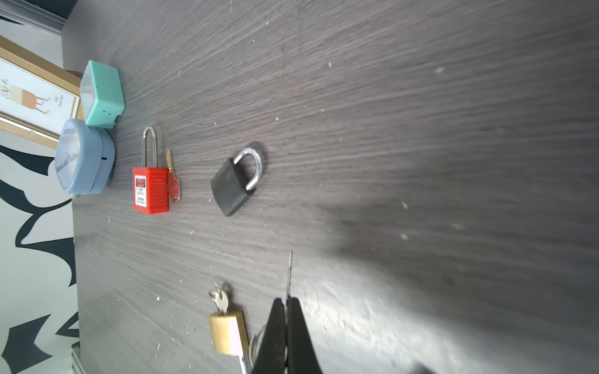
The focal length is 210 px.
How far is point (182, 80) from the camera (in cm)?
20.7
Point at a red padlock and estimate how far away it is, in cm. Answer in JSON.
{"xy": [150, 178], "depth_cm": 21.4}
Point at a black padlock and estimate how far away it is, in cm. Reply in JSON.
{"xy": [231, 187], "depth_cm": 15.3}
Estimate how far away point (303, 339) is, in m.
0.068
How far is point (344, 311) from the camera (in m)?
0.121
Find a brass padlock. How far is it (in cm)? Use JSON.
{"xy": [227, 323], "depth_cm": 16.7}
